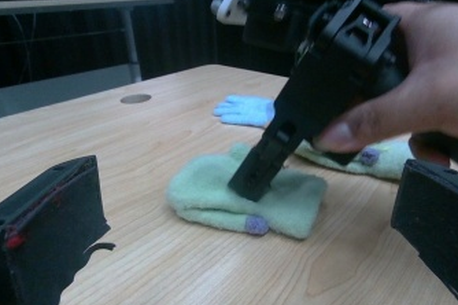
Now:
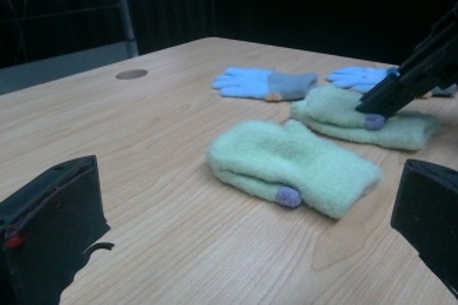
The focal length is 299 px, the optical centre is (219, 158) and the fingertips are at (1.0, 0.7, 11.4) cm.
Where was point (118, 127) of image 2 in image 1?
[122, 150]
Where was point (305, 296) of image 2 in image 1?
out of view
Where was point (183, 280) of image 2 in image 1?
[183, 303]
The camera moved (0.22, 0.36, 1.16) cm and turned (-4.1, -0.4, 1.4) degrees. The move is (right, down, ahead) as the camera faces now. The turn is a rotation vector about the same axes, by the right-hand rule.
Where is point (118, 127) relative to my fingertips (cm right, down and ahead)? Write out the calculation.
Same point in image 1: (122, 150)
Lens distortion: small
With the camera's turn undone = (122, 150) rotated by (4.1, 0.4, -1.4) degrees = (123, 131)
Parallax in x = 123 - 118 = 5 px, too small to triangulate
Depth ≈ 31.6 cm
Right of the camera = (x - centre x) × depth / focal length = (118 - 219) × 31.6 / 299 = -10.7 cm
Down from the camera = (y - centre y) × depth / focal length = (127 - 158) × 31.6 / 299 = -3.3 cm
Offset = (right, down, depth) - fingertips = (-10.7, -3.3, 31.6) - (1.0, 0.7, 11.4) = (-11.7, -4.0, 20.2) cm
Would the fingertips close on that exact spot? no
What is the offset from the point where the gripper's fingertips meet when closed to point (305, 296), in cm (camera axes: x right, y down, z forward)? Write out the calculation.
Same point in image 1: out of view, so can't triangulate
Depth ≈ 14.6 cm
Right of the camera = (x - centre x) × depth / focal length = (305 - 219) × 14.6 / 299 = 4.2 cm
Down from the camera = (y - centre y) × depth / focal length = (296 - 158) × 14.6 / 299 = 6.7 cm
Offset = (right, down, depth) - fingertips = (4.2, 6.7, 14.6) - (1.0, 0.7, 11.4) = (3.2, 6.0, 3.2) cm
Would the fingertips close on that exact spot? no
